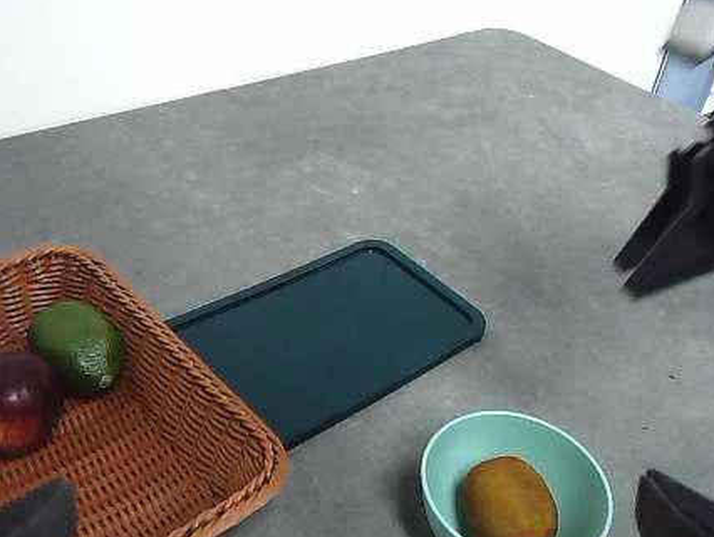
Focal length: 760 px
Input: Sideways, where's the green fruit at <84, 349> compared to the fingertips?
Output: 18.9 centimetres left.
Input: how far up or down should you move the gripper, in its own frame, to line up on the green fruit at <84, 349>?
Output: 13.5 centimetres down.
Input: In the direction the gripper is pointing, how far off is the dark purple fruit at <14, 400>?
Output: 32.3 centimetres.
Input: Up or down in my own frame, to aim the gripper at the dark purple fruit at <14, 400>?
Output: Down.
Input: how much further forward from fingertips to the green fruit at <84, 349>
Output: 37.5 centimetres.
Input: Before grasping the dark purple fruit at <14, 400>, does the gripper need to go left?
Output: Yes.
